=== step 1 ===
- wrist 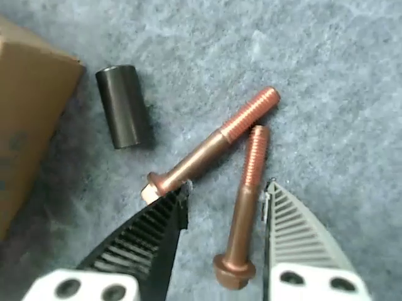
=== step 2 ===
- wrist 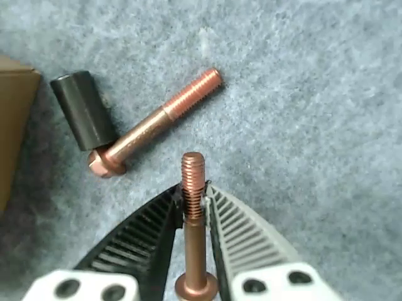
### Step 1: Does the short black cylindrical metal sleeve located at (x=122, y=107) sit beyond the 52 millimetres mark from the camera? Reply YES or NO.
YES

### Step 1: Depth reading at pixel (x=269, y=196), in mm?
116

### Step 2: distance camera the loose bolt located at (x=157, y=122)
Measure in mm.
130

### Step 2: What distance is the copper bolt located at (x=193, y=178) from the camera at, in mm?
112

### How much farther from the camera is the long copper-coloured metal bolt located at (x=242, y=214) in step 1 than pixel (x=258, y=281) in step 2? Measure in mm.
58

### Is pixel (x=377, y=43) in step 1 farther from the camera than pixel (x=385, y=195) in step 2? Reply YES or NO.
NO

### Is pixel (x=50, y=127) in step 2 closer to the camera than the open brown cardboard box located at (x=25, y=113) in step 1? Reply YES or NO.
NO

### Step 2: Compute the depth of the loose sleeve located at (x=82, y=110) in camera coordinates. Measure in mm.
126

